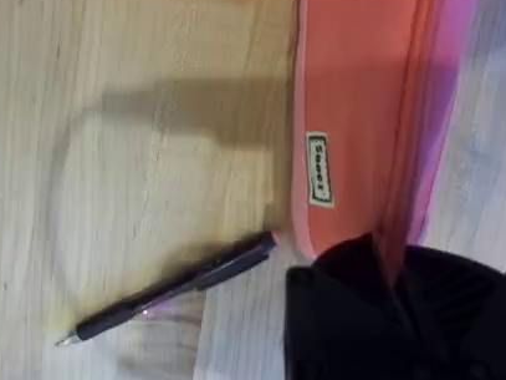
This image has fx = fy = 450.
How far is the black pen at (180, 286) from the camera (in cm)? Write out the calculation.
True size ≈ 14.5 cm
Endpoints: (60, 346), (274, 240)
Size in the image = sqrt((274 - 60)^2 + (346 - 240)^2) = 239 px
Depth = focal length * true size / size in the image = 450 * 14.5 / 239 = 27.3 cm
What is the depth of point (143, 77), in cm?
25.6
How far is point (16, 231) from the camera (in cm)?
26.4
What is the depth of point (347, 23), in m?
0.191
